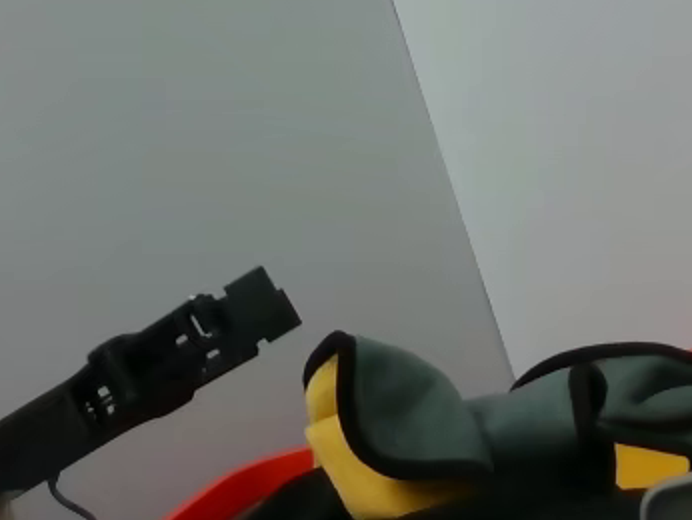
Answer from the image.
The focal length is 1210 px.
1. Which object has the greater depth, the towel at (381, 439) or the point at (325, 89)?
the point at (325, 89)
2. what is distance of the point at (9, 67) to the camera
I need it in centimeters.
approx. 80 cm
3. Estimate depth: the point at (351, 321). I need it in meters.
approx. 0.87 m
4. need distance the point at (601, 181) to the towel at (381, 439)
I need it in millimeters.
approx. 275 mm
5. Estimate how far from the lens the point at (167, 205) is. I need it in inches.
approx. 33 in
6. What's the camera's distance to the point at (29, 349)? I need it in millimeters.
approx. 791 mm
